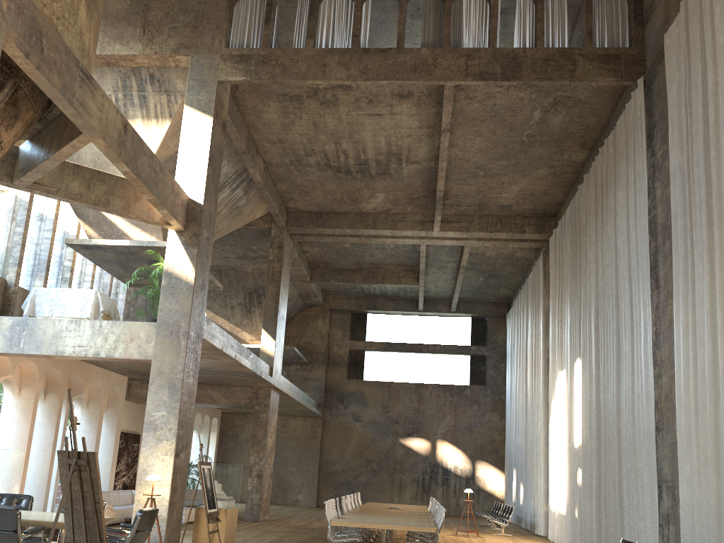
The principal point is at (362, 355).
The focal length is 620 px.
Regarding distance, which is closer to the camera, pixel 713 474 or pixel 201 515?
pixel 713 474

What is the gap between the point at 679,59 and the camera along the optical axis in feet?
30.8

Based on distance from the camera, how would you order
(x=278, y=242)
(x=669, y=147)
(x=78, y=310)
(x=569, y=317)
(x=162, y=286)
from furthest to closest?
1. (x=278, y=242)
2. (x=569, y=317)
3. (x=78, y=310)
4. (x=162, y=286)
5. (x=669, y=147)

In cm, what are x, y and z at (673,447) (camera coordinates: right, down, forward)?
(469, 139, 936)

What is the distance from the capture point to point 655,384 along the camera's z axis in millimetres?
10201

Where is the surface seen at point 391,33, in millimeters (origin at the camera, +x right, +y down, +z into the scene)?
(820, -8999, 17368)

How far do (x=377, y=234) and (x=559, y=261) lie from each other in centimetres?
555

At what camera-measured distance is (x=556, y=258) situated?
57.0 feet

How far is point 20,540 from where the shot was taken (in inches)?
277

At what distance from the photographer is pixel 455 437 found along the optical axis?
88.1ft

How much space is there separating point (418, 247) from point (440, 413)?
8.51 m

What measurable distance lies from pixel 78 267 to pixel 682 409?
174 feet

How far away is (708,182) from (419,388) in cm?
1964

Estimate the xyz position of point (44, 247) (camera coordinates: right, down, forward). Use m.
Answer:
(-7.32, -2.48, 14.31)

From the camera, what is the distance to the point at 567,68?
11.5m

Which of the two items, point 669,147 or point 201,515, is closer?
point 669,147

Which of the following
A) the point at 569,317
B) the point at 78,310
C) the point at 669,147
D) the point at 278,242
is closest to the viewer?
the point at 669,147

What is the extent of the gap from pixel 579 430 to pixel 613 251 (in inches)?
166

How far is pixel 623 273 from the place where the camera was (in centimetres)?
1153

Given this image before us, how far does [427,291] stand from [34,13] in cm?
2084

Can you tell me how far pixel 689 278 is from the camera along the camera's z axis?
8545mm

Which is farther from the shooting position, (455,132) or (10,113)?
(455,132)

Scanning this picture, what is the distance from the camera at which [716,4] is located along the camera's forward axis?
8.19 metres
